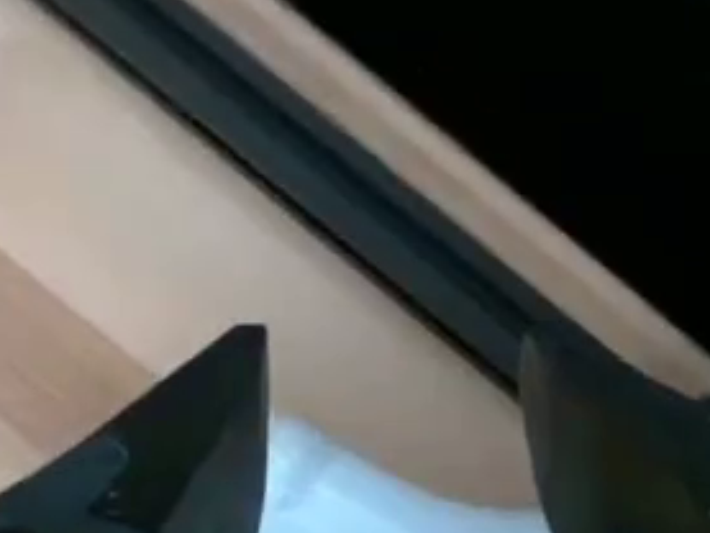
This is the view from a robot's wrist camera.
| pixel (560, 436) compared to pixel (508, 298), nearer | pixel (560, 436) |
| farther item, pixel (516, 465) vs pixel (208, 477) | pixel (516, 465) |
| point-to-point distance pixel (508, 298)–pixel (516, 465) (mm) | 40 |
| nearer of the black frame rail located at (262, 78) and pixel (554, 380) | pixel (554, 380) |
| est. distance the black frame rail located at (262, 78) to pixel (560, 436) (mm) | 110 |
